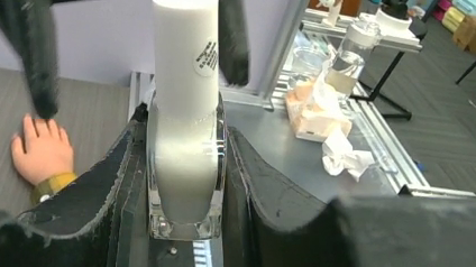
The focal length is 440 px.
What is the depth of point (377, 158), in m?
0.879
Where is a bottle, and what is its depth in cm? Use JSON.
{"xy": [362, 39], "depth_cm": 93.7}
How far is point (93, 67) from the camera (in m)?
0.918
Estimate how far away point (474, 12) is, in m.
4.026
